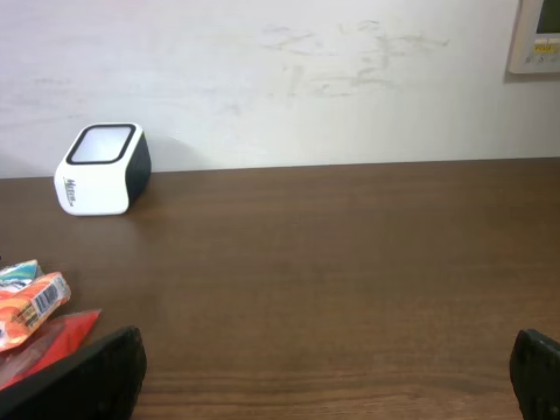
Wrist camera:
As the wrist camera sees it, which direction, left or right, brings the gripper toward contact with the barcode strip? Left
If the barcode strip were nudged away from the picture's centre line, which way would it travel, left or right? Left
